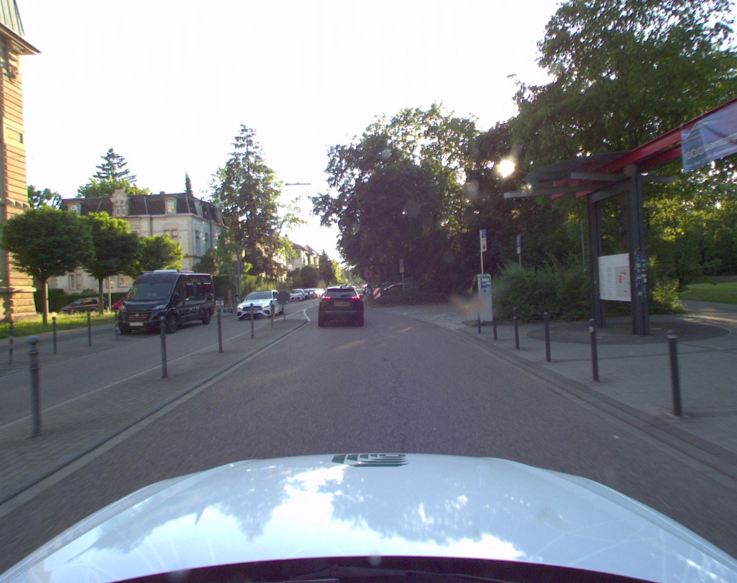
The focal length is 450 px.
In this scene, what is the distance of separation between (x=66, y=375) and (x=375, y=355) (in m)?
6.26

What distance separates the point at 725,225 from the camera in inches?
1412

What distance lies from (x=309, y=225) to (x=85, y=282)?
105 ft

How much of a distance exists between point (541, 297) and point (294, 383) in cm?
1186

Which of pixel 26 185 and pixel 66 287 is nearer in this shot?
pixel 26 185

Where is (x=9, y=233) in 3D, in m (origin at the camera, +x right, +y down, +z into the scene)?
(-16.27, -2.59, 20.20)

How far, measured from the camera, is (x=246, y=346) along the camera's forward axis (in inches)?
452

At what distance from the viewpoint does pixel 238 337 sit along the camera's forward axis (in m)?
14.0

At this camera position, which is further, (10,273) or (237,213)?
(237,213)

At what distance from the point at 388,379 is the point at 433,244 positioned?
2567 cm

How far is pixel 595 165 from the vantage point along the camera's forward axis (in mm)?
12001

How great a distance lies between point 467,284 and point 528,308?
17.0 metres

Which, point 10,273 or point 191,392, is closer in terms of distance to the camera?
point 191,392

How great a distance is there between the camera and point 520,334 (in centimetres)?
1273

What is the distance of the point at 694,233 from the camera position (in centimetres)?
3569

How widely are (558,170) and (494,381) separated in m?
8.17

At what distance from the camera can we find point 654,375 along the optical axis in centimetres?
675

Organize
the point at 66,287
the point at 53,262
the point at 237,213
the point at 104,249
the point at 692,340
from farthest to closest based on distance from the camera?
1. the point at 237,213
2. the point at 66,287
3. the point at 104,249
4. the point at 53,262
5. the point at 692,340

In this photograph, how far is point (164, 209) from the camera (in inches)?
2032

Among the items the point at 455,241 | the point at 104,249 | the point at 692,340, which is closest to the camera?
the point at 692,340

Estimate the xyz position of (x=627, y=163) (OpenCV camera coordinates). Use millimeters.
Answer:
(6060, -2963, 10553)

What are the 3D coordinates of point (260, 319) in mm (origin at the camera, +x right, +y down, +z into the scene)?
(-5482, 1375, 22804)

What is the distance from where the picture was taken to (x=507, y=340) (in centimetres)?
1158
